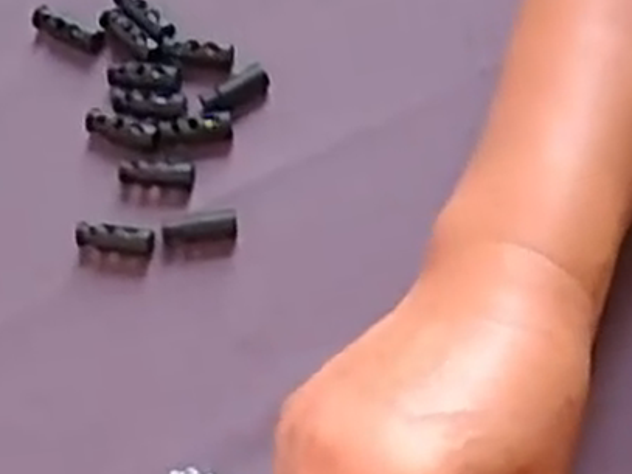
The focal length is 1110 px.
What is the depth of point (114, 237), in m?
0.367
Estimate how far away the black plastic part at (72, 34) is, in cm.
39.2
